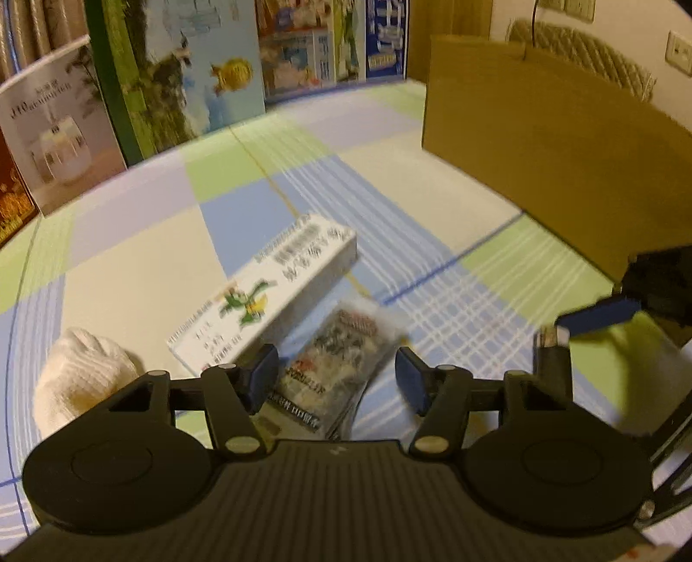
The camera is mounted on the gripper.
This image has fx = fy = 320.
Input: The cardboard box at (277, 287) — how wide is it in reality? Use a full sentence.
Output: Side to side, the width of the cardboard box at (277, 287) is about 4.4 cm.
Input: From the camera, how far is the cardboard box at (277, 287)? Use a full sentence.
Output: The cardboard box at (277, 287) has a depth from the camera of 17.2 cm.
